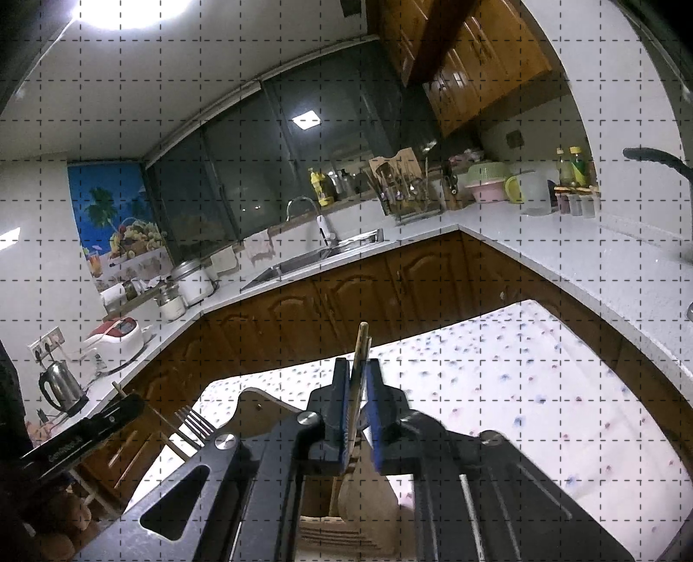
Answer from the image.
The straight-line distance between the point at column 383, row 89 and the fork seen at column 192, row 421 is 2.0 meters.
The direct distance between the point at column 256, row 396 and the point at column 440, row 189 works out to 1.6 meters.
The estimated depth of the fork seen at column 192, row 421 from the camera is 0.2 meters.
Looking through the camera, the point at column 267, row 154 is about 1.7 meters away.
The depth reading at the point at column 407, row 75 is 1.2 meters.
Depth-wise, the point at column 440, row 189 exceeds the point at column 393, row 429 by 1.4 meters.
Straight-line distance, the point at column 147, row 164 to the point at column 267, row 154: 1.3 meters.
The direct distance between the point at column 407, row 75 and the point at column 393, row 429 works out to 1.8 meters.
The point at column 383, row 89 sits 1.4 meters from the camera.
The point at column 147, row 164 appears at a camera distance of 1.7 meters.
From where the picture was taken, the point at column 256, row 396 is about 0.2 meters away.
